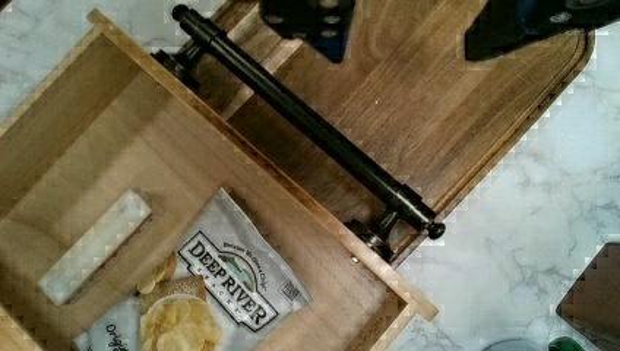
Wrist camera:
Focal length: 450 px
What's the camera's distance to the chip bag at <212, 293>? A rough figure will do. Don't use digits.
Thirty-nine centimetres

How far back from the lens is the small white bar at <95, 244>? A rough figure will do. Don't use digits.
Forty centimetres

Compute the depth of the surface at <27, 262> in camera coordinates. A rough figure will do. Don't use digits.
Forty-three centimetres

